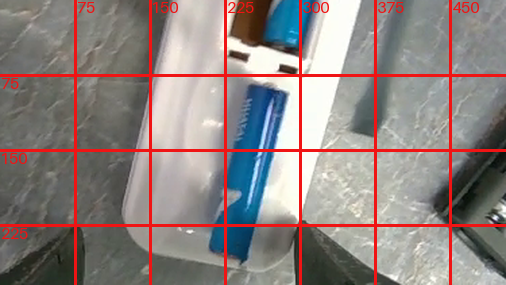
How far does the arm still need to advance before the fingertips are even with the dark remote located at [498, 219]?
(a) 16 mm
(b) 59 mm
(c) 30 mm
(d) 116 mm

(a) 16 mm

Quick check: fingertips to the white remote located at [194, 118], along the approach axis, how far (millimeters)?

18 mm

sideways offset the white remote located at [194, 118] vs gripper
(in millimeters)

2 mm right

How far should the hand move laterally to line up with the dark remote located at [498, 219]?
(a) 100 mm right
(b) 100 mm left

(a) 100 mm right

